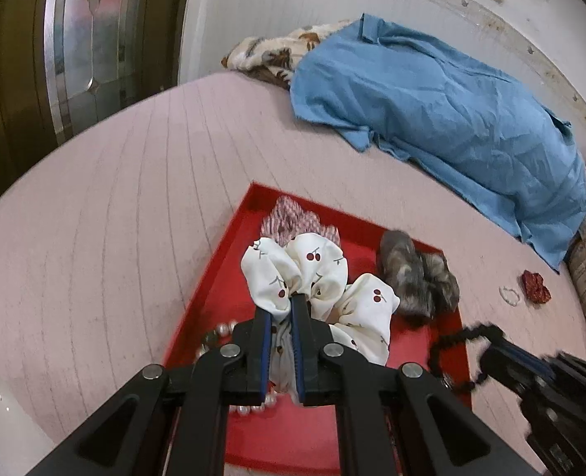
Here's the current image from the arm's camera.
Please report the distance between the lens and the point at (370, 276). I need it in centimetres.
13.1 cm.

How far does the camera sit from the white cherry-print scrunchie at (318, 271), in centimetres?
12.3 cm.

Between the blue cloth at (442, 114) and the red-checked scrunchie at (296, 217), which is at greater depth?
The blue cloth.

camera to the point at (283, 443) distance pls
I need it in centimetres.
12.9 cm.

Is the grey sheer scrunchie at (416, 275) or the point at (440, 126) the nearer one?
The grey sheer scrunchie at (416, 275).

